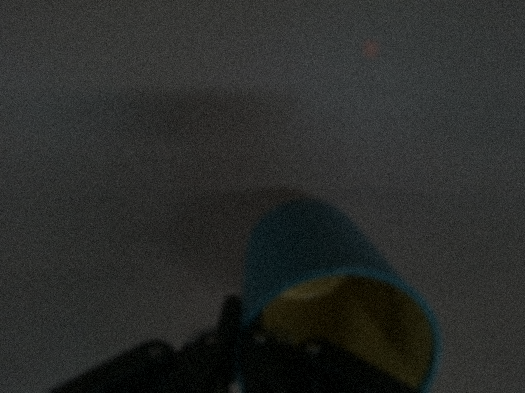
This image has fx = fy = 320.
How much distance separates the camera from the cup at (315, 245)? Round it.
about 6 inches
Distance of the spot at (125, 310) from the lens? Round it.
about 11 inches
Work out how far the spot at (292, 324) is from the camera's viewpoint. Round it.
about 9 inches
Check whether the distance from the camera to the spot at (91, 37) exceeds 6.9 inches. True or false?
true
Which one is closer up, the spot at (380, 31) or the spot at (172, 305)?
the spot at (380, 31)
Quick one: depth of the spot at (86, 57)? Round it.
about 9 inches
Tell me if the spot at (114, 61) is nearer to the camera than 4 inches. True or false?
false
